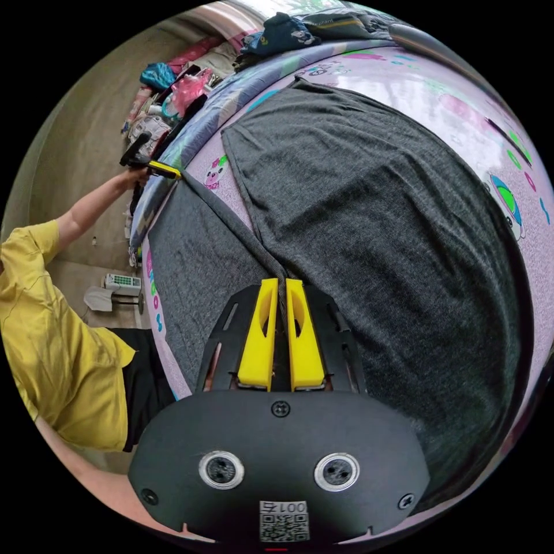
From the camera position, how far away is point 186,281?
293 mm

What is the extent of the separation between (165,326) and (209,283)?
0.203 m

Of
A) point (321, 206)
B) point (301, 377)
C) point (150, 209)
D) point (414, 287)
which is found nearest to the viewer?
point (301, 377)

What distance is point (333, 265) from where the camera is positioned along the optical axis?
161mm

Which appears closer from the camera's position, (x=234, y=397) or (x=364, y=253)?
(x=234, y=397)

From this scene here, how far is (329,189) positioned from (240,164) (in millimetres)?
201

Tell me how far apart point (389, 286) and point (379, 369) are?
80 mm

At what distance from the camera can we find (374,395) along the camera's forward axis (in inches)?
4.78

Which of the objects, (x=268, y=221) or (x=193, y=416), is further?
(x=268, y=221)

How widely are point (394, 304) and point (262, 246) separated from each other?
161mm

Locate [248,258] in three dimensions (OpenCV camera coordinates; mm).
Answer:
(-41, -31, 214)

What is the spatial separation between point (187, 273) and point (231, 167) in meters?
0.243

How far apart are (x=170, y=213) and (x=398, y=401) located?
2.033ft

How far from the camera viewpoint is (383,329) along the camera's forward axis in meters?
0.130

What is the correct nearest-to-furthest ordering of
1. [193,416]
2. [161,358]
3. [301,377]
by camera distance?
[193,416], [301,377], [161,358]

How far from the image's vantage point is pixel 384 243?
13.7 cm

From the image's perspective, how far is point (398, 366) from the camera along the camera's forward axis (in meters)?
0.117

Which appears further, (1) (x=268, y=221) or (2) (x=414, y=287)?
(1) (x=268, y=221)

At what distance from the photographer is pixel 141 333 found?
440 mm

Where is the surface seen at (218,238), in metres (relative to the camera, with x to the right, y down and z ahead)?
(-0.101, -0.073, 0.254)

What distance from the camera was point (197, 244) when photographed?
288 mm

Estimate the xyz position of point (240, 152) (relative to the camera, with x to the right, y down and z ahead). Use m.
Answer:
(-0.082, -0.272, 0.273)

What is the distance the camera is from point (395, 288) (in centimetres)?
12.9
